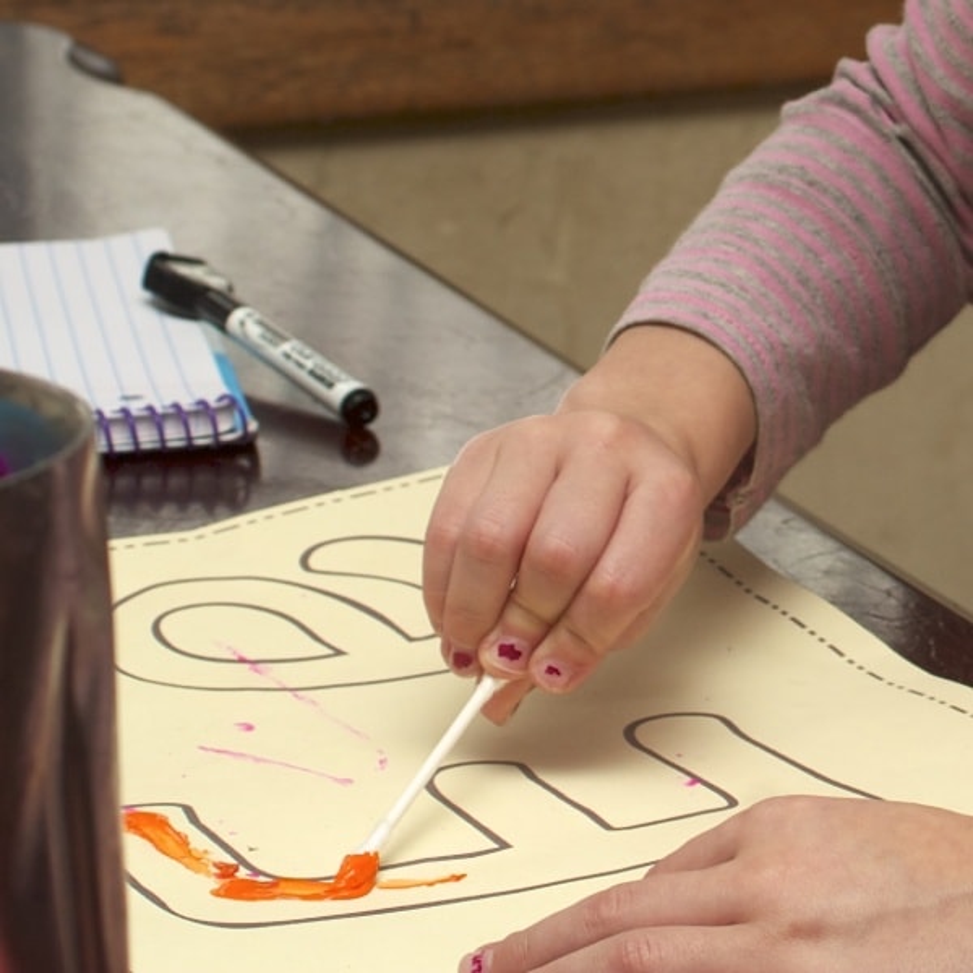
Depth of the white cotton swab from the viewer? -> 72.7 cm
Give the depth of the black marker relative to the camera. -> 95.5 cm
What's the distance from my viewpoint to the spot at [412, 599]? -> 82.6 cm
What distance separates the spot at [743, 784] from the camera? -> 72.5 cm
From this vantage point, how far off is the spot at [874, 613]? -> 80.8 cm
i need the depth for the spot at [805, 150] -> 93.5 cm
